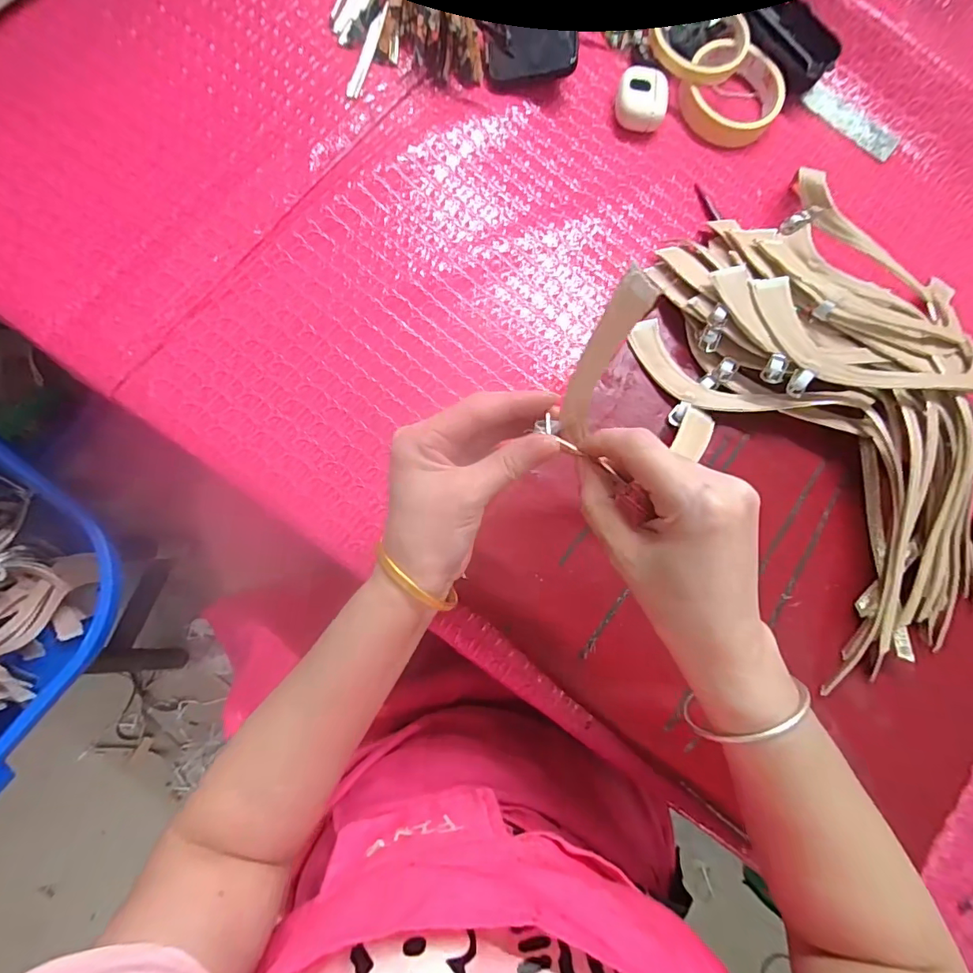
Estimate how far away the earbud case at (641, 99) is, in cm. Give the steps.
Opposite edges: (640, 65), (640, 134)
Real size ≈ 6.1 cm
Size in the image = 134 − 65 = 69 px
Focal length ≈ 460 px
Depth = focal length × real size ÷ size in the image = 460 × 6.1 ÷ 69 = 40.7 cm
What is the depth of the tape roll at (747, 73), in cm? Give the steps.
Opposite edges: (688, 130), (782, 76)
Real size ≈ 9.8 cm
Size in the image = √((782 − 688)² + (130 − 76)²) = 108 px
Depth = focal length × real size ÷ size in the image = 460 × 9.8 ÷ 108 = 41.7 cm
